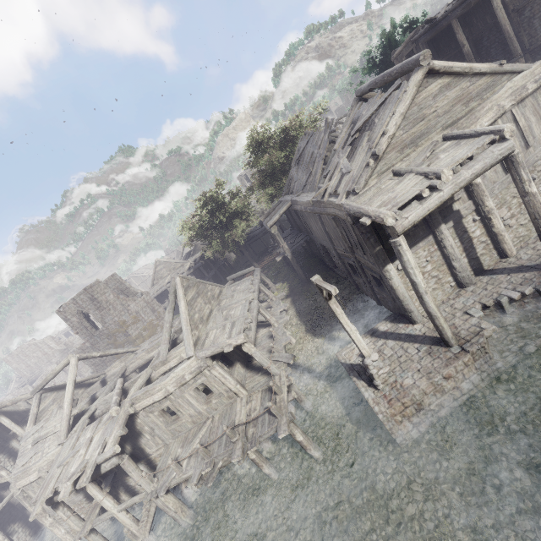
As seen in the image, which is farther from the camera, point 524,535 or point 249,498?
point 249,498

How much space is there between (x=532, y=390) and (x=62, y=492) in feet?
57.2

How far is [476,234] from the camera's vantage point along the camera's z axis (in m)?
11.2

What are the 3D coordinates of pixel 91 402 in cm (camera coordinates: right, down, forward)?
(-1240, 918, 1877)

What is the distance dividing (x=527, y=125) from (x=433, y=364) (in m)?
9.91

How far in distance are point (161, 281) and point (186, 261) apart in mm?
5865

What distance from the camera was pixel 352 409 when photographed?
38.1 feet

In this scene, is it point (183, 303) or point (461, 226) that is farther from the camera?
point (183, 303)

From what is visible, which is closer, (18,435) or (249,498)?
(249,498)

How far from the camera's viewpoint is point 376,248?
34.6 feet

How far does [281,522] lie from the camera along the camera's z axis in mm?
9836

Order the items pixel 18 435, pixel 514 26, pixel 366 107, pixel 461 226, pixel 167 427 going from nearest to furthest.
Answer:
pixel 461 226
pixel 366 107
pixel 167 427
pixel 514 26
pixel 18 435

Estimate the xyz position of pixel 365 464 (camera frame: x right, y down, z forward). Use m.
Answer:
(3.37, 6.88, 9.59)

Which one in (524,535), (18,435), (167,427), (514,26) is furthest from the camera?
(18,435)

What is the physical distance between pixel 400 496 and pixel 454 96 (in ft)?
45.0

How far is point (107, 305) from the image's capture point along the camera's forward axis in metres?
27.9

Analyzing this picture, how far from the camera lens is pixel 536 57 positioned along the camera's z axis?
19922mm

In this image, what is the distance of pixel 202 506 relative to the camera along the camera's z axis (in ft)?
41.2

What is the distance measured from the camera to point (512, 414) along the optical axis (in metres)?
8.02

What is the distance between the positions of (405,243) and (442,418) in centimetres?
606

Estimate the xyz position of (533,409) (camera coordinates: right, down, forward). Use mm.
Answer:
(7643, 4036, 7852)

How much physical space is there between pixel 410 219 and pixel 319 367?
9.42 meters

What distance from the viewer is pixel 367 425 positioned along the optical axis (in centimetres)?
1059
